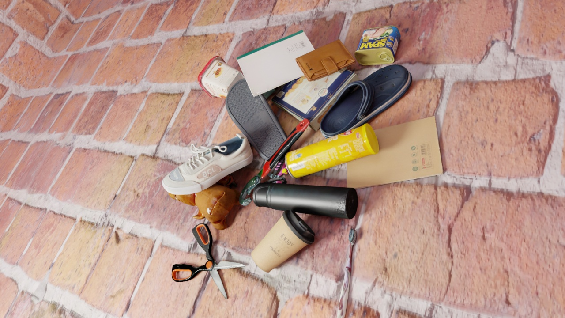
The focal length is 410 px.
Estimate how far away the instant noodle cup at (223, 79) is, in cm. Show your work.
Opposite edges: (232, 67), (207, 94)
Real span across the view ≈ 11.7 cm
Span in the image = √((232 - 207)² + (94 - 67)²) = 37 px
Depth = focal length · real span / span in the image = 410 · 11.7 / 37 = 129.6 cm
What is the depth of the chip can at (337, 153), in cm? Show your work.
Opposite edges: (285, 166), (376, 137)
Real span across the view ≈ 22.3 cm
Span in the image = √((376 - 285)² + (166 - 137)²) = 96 px
Depth = focal length · real span / span in the image = 410 · 22.3 / 96 = 95.2 cm
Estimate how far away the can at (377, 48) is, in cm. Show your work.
Opposite edges: (358, 45), (398, 45)
Real span across the view ≈ 10.6 cm
Span in the image = 398 - 358 = 40 px
Depth = focal length · real span / span in the image = 410 · 10.6 / 40 = 108.7 cm
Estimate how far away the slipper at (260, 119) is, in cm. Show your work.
Opposite edges: (231, 87), (278, 148)
Real span across the view ≈ 21.3 cm
Span in the image = √((278 - 231)² + (148 - 87)²) = 77 px
Depth = focal length · real span / span in the image = 410 · 21.3 / 77 = 113.4 cm
